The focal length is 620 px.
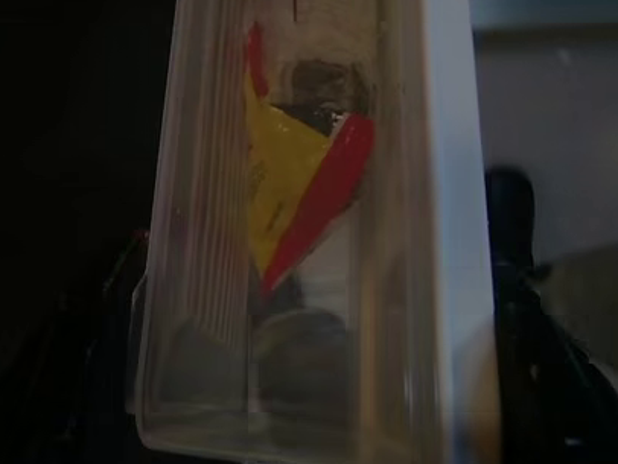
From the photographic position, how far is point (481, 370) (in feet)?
0.271

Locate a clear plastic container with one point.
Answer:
(296, 209)

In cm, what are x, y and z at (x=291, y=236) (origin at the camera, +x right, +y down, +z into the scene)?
(-0.3, 0.1, 12.0)

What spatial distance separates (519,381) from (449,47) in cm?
5.1

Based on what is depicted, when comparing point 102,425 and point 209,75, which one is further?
point 209,75

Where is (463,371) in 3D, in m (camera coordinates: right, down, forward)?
(0.019, 0.018, 0.082)

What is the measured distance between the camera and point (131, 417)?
3.81 inches

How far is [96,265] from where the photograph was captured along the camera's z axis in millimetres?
94

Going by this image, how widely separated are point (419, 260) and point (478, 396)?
0.019 m

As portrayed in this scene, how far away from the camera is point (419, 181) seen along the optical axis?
0.092 m

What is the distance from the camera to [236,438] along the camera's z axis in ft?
0.329

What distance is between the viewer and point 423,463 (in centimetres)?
8.1

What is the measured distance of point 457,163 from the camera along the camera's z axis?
91 millimetres

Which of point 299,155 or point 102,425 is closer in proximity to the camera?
point 102,425

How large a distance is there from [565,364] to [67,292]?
0.067 m

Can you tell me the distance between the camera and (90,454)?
3.03 inches
